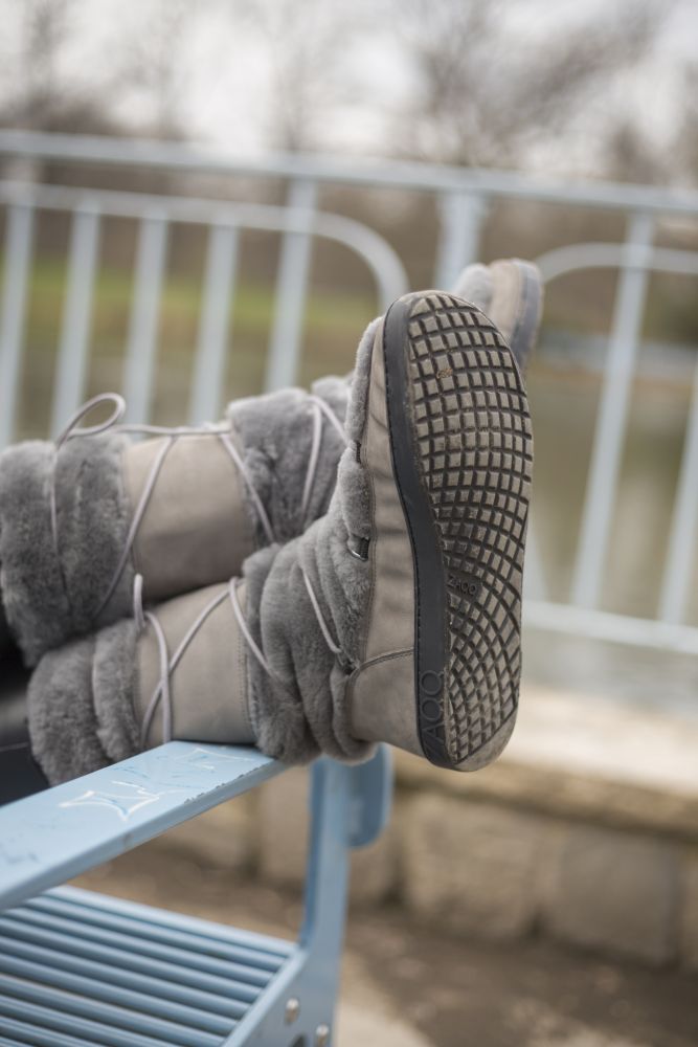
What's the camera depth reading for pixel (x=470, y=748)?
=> About 88.2 centimeters.
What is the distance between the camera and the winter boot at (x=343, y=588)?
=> About 89.5 centimeters.
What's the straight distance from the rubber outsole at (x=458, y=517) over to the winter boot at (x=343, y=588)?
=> About 8.3 centimeters.
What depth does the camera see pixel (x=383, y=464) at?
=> About 85.3 centimeters.
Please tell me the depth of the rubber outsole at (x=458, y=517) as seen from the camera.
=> About 85.4 centimeters.
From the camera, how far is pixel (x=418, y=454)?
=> About 83.5 centimeters.
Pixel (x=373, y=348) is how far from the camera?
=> About 85.1 centimeters.
